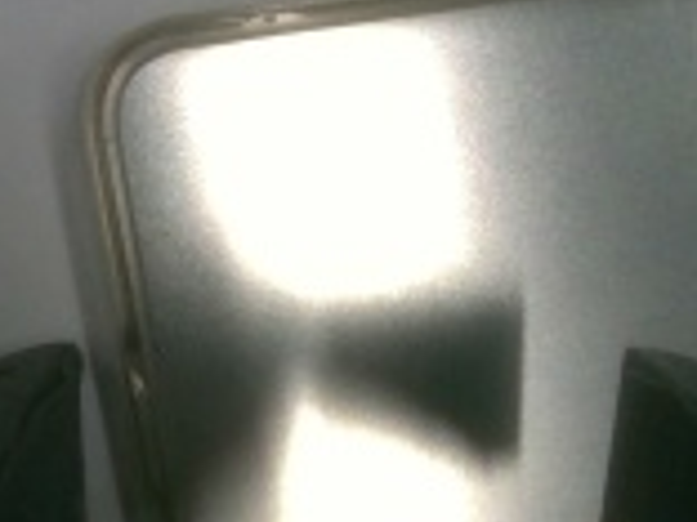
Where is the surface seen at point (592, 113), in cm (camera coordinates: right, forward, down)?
(2.9, 12.1, -1.7)

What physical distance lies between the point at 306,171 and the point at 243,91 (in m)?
0.011

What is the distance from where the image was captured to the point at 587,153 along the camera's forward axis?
0.121 m

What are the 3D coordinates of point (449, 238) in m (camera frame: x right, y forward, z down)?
(0.011, 0.117, -0.002)

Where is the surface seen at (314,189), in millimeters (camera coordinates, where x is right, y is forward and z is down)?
(-4, 110, -8)

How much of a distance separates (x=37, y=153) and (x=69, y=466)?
0.116 ft

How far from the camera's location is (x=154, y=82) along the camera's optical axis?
10.3 cm

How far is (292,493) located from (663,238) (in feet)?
0.184

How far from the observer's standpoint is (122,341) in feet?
0.349

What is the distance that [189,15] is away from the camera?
0.103 meters

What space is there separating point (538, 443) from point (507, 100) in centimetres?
4.3

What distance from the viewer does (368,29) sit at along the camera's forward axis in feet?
0.361

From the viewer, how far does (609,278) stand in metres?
0.125

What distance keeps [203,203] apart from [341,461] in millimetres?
36

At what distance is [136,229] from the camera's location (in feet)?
0.346

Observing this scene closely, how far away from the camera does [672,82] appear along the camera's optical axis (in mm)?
124

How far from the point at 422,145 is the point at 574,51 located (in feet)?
0.071

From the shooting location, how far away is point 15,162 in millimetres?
100
